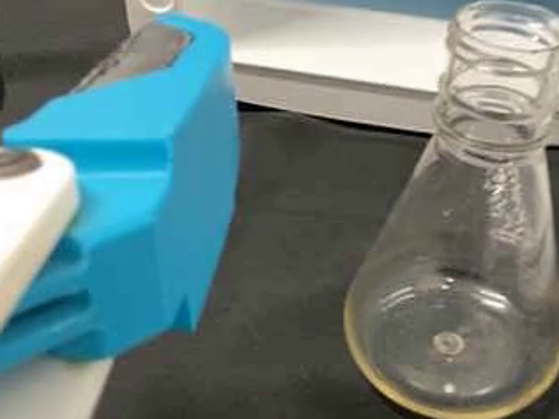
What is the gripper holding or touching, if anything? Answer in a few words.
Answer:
Nothing that can be seen
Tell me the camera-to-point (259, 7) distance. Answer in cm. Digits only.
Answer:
46.9
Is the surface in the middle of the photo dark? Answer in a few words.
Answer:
Yes, it is dark
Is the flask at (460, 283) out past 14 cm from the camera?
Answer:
Yes.
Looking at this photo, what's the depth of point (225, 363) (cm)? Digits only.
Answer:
29.5
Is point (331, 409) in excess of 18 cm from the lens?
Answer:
Yes.
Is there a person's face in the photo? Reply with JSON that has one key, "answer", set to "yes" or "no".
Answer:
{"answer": "no"}
